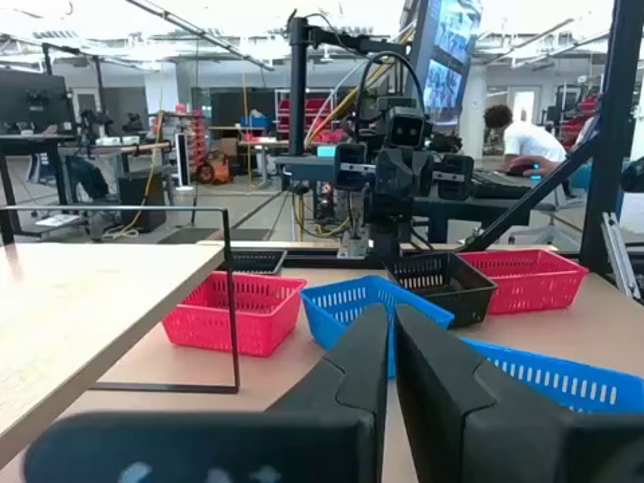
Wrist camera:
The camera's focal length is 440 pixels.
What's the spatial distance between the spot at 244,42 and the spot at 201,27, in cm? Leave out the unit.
37.3
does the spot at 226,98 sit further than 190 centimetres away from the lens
yes
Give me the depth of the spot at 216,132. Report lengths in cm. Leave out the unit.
394.0
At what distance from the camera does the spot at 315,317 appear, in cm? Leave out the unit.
45.2
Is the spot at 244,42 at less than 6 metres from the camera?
yes
